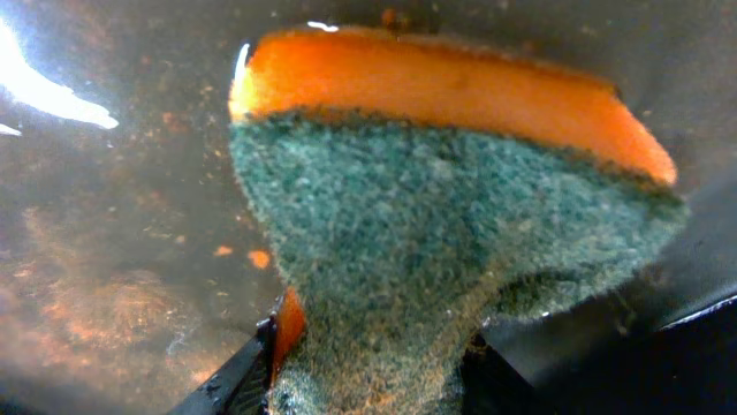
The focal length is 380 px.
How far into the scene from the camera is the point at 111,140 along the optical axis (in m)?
0.065

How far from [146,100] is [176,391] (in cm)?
9.1

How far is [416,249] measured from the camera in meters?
0.062

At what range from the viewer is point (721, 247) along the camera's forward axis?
0.085 meters

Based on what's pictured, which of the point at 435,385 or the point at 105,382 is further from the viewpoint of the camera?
the point at 105,382

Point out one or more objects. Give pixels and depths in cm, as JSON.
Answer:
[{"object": "green-and-orange sponge", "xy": [448, 218], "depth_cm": 5.9}]

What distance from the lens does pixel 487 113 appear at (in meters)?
0.054

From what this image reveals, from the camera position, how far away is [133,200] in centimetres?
7.2

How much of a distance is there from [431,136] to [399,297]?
3.0 centimetres

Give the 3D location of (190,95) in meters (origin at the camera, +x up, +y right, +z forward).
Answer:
(0.019, -0.029, 0.061)

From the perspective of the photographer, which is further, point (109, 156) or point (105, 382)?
point (105, 382)

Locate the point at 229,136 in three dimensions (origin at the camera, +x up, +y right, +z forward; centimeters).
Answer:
(1.3, -2.4, 6.5)

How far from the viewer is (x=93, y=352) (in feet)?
0.326

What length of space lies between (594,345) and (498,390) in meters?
0.057

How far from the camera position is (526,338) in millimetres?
102

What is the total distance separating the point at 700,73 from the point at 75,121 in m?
0.106

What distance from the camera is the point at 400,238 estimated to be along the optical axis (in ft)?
0.200
